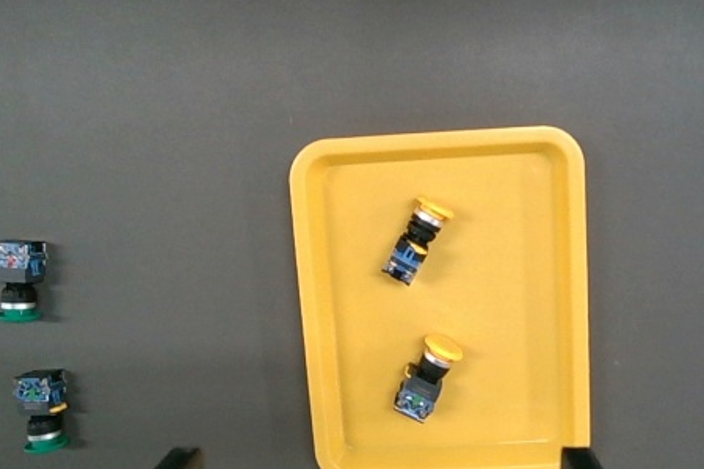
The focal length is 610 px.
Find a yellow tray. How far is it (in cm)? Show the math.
Position in the image: (502, 279)
Edges: (302, 314), (587, 299)
Apparent size = √((587 - 302)² + (314 - 299)²) = 285 px
Real size ≈ 26.4 cm
Depth = focal length × real size / apparent size = 610 × 26.4 / 285 = 56.5 cm
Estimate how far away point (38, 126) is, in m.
0.583
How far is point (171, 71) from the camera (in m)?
0.570
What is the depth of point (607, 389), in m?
0.598
